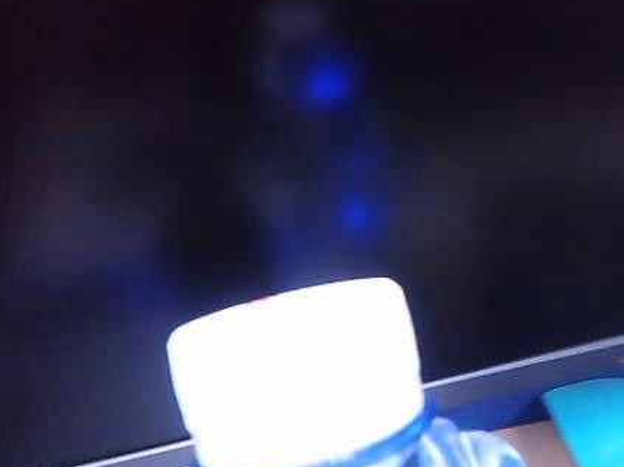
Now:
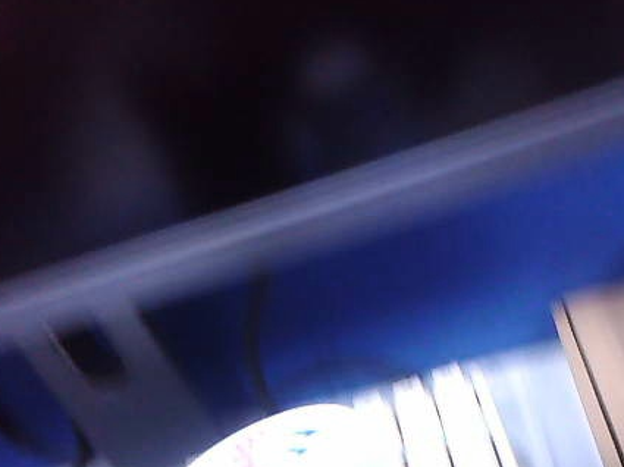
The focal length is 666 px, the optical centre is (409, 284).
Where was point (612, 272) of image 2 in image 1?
[526, 411]
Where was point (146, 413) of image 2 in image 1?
out of view
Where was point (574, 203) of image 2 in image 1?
hidden
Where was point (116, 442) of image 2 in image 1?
out of view
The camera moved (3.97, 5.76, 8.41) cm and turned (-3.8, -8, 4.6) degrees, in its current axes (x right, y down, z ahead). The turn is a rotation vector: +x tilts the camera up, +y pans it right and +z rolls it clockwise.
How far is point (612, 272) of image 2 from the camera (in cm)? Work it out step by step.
Same point in image 1: (526, 411)
Lens distortion: small
With the camera's turn undone = (526, 411) rotated by (3.8, 8, -4.6) degrees = (632, 356)
Shift in y = 356 - 272 = 84 px
Pixels from centre = 356 - 284 = 72 px
Depth = (focal length * move down - pixels from centre * move ahead) / shift = (666 * 5.76 - 72 * 8.41) / 84 = (3836.16 - 605.52) / 84 = 3230.64 / 84 = 38.5 cm
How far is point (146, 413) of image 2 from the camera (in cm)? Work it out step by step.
Same point in image 1: out of view, so can't triangulate
Depth by eye ~ 36.1 cm
